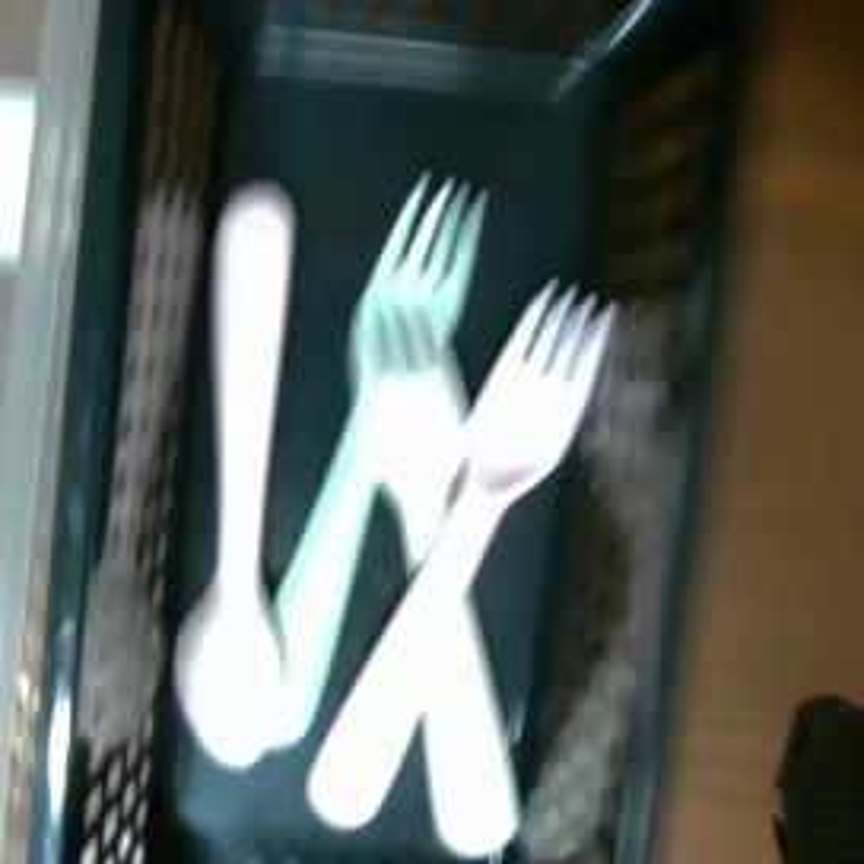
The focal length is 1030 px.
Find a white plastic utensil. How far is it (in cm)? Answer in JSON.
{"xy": [223, 665], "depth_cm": 28.7}
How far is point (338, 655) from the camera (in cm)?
28.9
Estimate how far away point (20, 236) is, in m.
0.287
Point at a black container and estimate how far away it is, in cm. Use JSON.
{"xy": [389, 17], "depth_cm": 25.8}
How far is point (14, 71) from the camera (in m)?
0.284
